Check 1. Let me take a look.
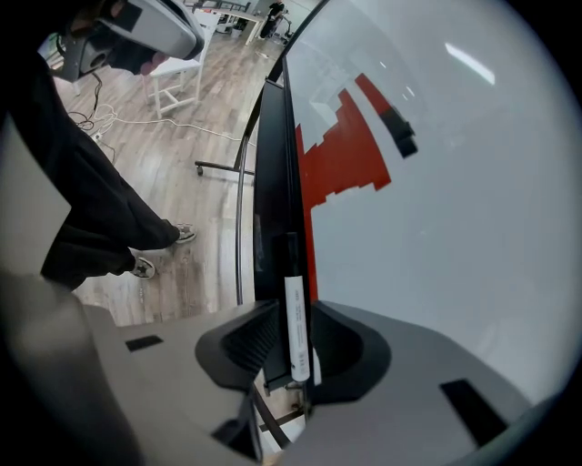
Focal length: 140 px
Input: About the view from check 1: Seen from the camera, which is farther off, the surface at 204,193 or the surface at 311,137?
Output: The surface at 204,193.
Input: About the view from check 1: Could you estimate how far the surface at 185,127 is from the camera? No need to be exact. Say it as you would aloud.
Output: Eighty-three centimetres.
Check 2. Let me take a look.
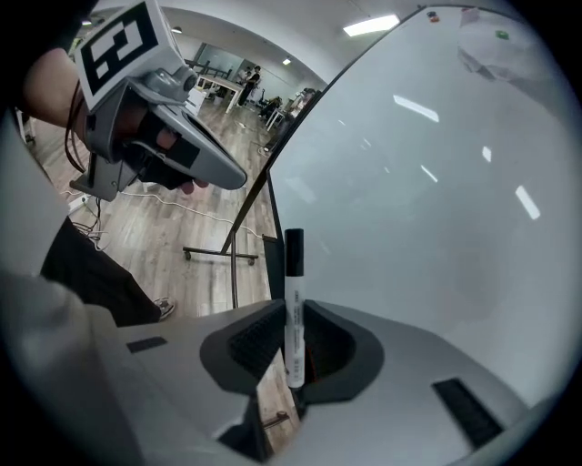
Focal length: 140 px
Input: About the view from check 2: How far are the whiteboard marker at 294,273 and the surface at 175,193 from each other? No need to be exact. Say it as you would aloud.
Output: One hundred fifty-two centimetres.
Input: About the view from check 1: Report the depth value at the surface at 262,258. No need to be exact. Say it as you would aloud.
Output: Thirteen centimetres.
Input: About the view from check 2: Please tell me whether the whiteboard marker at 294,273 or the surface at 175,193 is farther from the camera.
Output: The surface at 175,193.
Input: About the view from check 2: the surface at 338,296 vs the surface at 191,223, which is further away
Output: The surface at 191,223.
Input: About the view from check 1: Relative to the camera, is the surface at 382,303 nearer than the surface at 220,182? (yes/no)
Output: Yes.
